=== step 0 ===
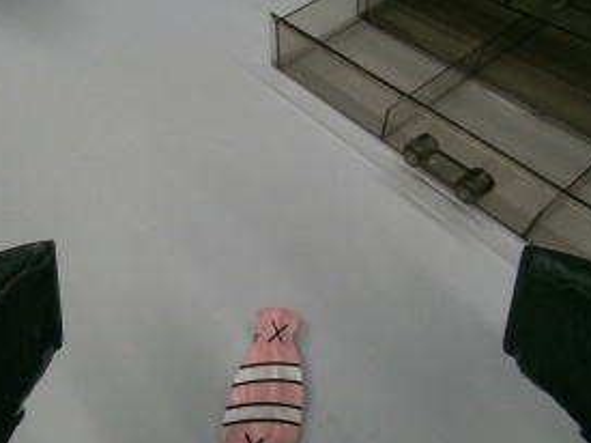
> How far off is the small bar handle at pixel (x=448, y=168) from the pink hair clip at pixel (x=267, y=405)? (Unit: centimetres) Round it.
11 centimeters
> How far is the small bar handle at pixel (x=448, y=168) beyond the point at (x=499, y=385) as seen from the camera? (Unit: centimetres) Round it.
4 centimeters
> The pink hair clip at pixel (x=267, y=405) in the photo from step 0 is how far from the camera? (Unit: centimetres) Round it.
14 centimeters
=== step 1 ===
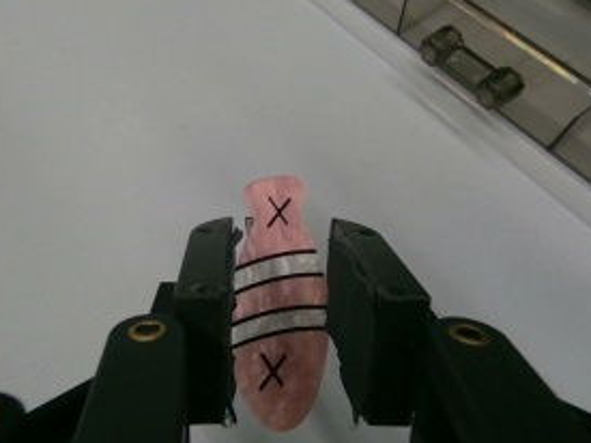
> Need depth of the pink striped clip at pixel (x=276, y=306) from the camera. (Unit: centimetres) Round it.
9 centimeters
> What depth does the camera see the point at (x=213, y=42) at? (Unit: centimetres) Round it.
19 centimeters
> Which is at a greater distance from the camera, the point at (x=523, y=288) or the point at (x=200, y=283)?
The point at (x=523, y=288)
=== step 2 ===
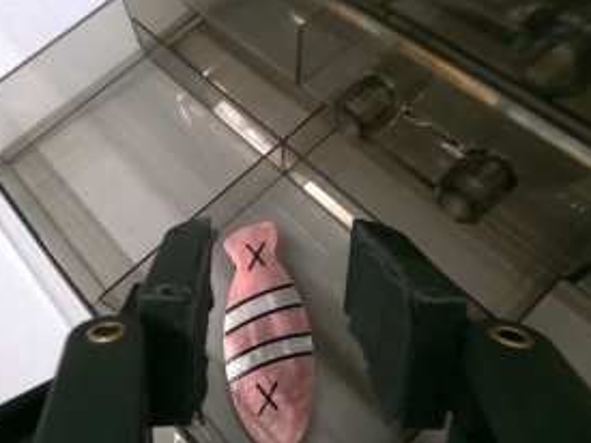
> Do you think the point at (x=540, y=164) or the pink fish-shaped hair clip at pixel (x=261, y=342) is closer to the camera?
The point at (x=540, y=164)
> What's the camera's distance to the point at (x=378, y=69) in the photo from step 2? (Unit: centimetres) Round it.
9 centimeters
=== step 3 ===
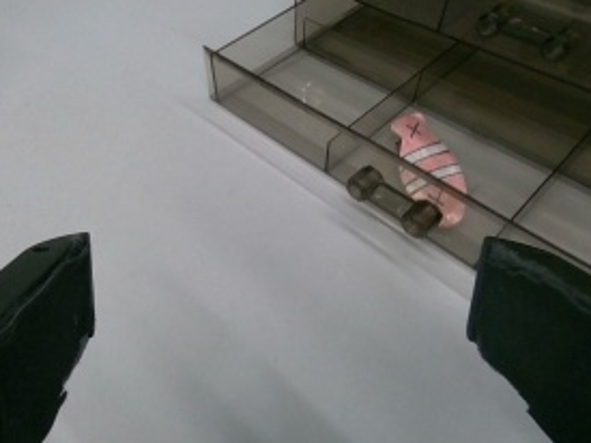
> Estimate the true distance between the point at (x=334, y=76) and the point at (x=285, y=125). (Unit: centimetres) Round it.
6 centimeters
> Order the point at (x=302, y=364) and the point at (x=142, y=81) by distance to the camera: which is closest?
The point at (x=302, y=364)
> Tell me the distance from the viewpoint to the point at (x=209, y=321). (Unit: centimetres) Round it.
16 centimeters
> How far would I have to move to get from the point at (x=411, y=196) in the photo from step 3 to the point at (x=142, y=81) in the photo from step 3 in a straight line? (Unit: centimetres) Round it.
16 centimeters
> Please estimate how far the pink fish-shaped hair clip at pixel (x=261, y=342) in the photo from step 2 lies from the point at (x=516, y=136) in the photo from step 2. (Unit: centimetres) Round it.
6 centimeters
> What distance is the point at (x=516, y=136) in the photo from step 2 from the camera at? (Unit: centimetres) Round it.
8 centimeters
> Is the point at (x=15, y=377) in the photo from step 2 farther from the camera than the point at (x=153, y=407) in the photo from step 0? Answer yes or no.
No
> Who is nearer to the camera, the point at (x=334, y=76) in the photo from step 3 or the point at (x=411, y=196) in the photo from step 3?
The point at (x=411, y=196) in the photo from step 3
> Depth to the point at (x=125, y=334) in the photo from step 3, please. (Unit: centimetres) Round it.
15 centimeters
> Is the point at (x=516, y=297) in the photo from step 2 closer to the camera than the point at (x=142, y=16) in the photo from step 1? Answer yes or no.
Yes
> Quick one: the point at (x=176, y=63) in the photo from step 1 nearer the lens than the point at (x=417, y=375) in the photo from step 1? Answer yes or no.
No
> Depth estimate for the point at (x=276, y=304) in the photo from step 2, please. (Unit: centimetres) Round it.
11 centimeters
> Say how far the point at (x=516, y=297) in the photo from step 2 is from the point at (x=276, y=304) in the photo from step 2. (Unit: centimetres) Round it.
7 centimeters
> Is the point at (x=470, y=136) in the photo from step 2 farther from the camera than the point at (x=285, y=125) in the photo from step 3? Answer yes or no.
No
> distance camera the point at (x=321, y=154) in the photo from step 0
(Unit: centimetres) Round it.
21 centimeters
